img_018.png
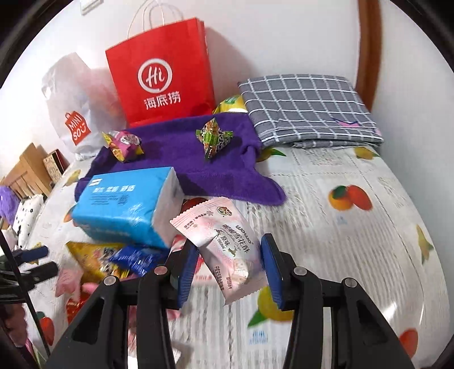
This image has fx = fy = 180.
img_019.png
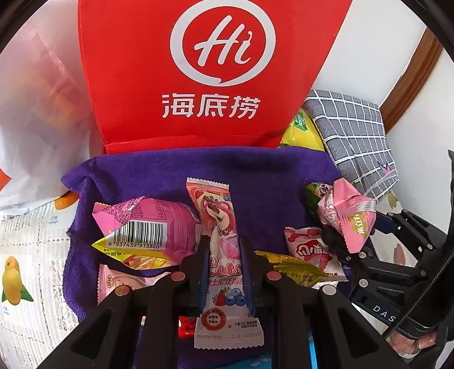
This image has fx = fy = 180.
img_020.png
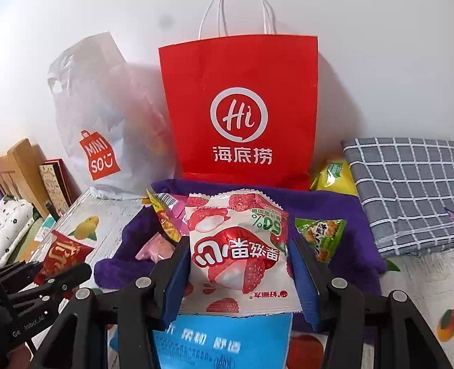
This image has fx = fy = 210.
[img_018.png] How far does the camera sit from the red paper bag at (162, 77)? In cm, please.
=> 29.8 cm
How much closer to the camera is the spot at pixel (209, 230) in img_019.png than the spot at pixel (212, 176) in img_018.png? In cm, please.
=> 11.1 cm
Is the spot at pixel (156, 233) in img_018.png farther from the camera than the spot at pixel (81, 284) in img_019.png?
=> Yes
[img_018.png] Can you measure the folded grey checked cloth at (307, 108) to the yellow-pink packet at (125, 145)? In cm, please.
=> 38.9 cm
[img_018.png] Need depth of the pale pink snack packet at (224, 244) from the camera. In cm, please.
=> 10.3 cm
